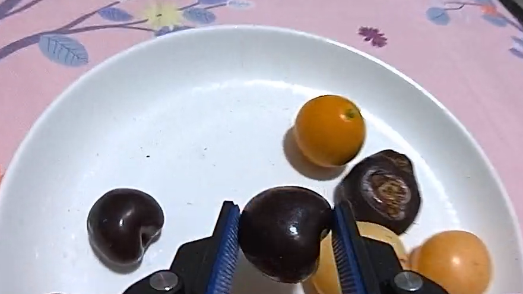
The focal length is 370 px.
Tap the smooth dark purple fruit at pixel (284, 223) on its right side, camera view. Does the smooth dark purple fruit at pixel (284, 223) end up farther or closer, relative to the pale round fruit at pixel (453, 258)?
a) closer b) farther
b) farther
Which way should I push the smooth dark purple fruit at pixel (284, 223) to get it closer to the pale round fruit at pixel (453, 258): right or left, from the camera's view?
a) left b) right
b) right
